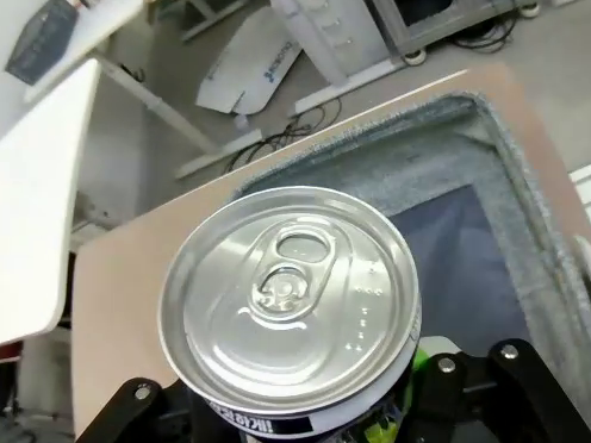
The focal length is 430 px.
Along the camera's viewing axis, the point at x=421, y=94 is 0.400 m out.
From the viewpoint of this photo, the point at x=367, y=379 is 0.081 m away.
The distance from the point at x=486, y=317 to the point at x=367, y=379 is 0.255 m.
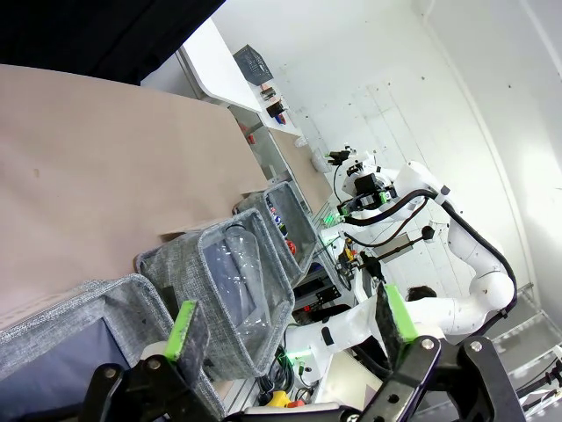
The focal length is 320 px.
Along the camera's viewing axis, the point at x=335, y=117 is 3.204 m out.
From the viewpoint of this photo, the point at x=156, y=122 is 0.624 m away.
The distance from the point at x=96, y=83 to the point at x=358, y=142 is 2.997 m.
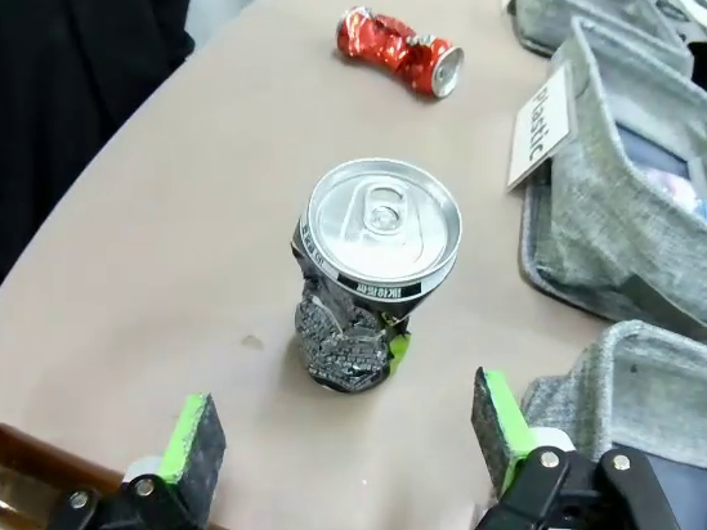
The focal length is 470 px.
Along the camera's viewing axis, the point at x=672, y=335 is 0.207 m out.
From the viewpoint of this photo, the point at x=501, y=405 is 0.118 m away.
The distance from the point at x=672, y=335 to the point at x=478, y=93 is 0.316 m.
